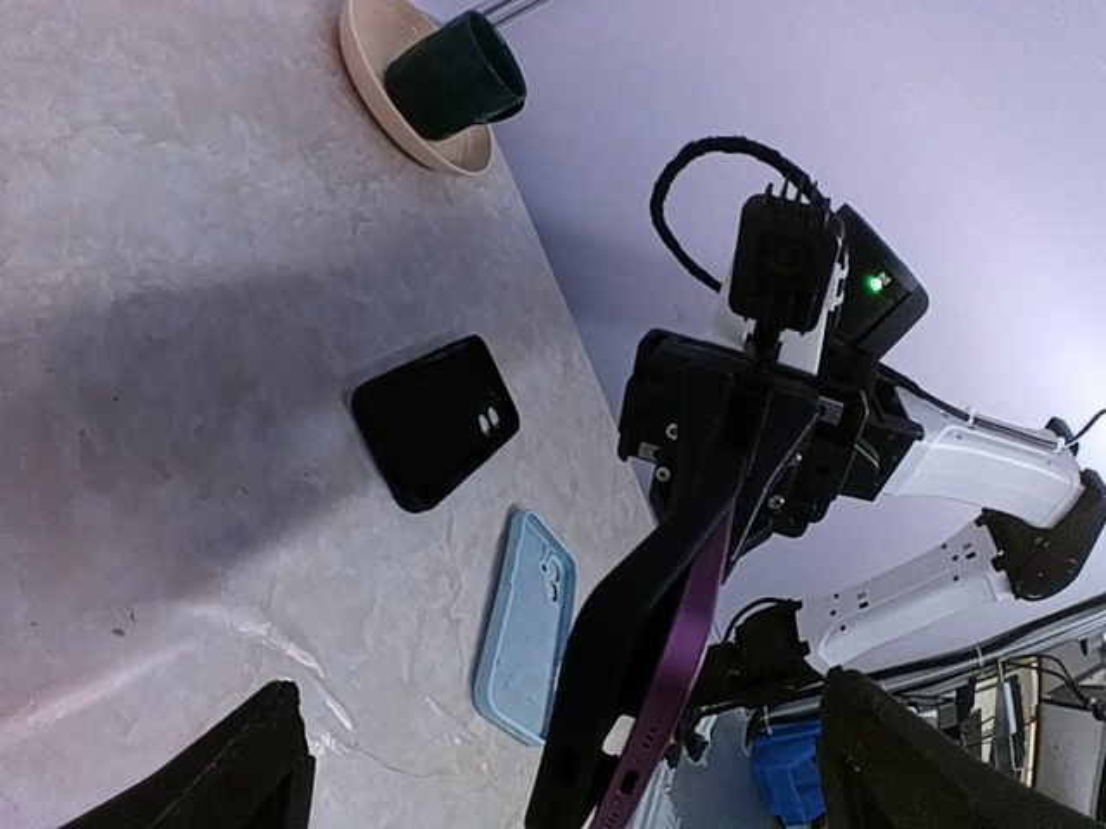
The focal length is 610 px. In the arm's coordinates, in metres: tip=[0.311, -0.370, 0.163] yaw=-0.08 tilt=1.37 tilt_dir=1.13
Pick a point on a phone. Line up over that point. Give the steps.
Phone: at (436, 415)
Where the gripper would land: (153, 728)
Error right in the picture ~ 0.111 m
Error up in the picture ~ 0.214 m
Picture right, in the arm's axes = (cos(yaw), sin(yaw)) = (cos(-0.08), sin(-0.08)) = (0.997, -0.080)
Picture up, in the arm's axes = (-sin(yaw), cos(yaw)) = (0.080, 0.997)
Move = error right * picture right + error up * picture up = 0.111 * (0.997, -0.080) + 0.214 * (0.080, 0.997) = (0.128, 0.204) m
New position = tip + move = (0.311, -0.370) + (0.128, 0.204) = (0.439, -0.166) m
Length of the move = sqrt(0.128**2 + 0.204**2) = 0.241 m
Lined up before the move (within 0.02 m)? 0.241 >= 0.02, so no
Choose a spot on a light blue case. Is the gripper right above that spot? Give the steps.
Light blue case: at (536, 594)
Where the gripper would land: (153, 728)
Error right in the picture ~ 0.231 m
Error up in the picture ~ 0.145 m
Picture right, in the arm's axes = (cos(yaw), sin(yaw)) = (cos(-0.08), sin(-0.08)) = (0.997, -0.080)
Picture up, in the arm's axes = (-sin(yaw), cos(yaw)) = (0.080, 0.997)
Move = error right * picture right + error up * picture up = 0.231 * (0.997, -0.080) + 0.145 * (0.080, 0.997) = (0.242, 0.126) m
New position = tip + move = (0.311, -0.370) + (0.242, 0.126) = (0.553, -0.244) m
Length of the move = sqrt(0.242**2 + 0.126**2) = 0.273 m
Lined up (within 0.02 m)? 0.273 >= 0.02, so no
